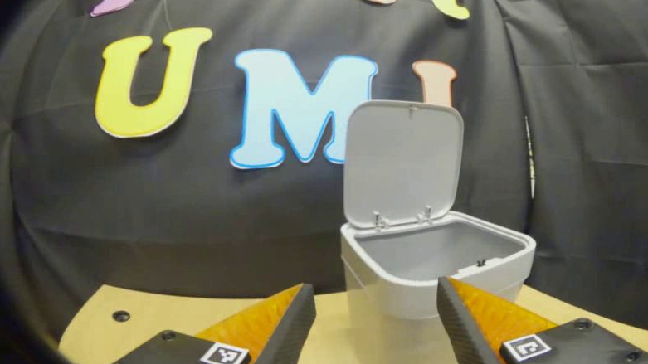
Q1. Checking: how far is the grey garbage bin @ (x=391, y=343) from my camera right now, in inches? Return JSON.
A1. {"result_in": 9.6}

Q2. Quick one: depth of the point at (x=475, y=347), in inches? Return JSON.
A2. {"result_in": 2.6}

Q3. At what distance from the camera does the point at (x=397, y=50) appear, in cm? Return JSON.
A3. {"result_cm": 62.2}

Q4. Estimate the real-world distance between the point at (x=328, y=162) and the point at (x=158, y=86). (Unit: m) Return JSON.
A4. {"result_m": 0.473}

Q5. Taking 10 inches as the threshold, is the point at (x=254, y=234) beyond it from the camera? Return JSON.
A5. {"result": true}

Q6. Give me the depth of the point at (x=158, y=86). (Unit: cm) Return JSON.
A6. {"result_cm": 51.2}

